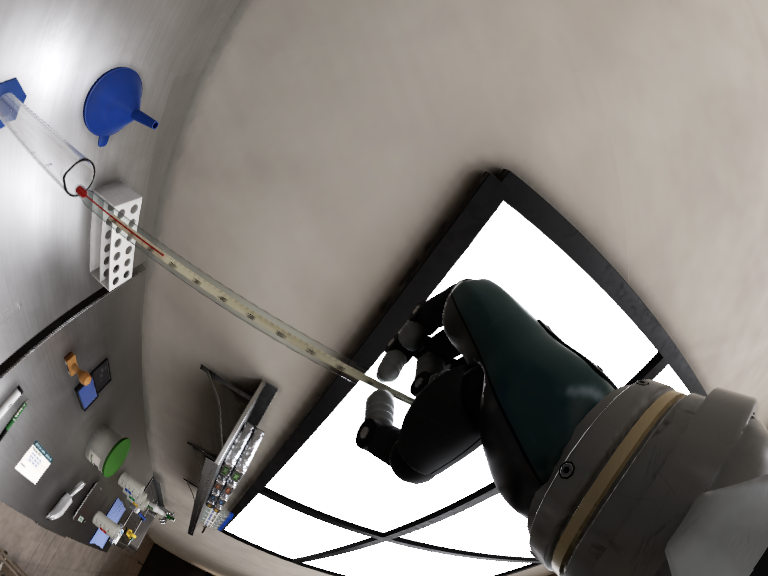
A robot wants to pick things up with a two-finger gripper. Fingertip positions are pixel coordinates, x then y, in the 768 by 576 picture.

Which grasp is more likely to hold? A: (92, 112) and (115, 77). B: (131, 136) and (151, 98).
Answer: B

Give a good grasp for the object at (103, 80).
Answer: [[130, 129], [148, 101]]

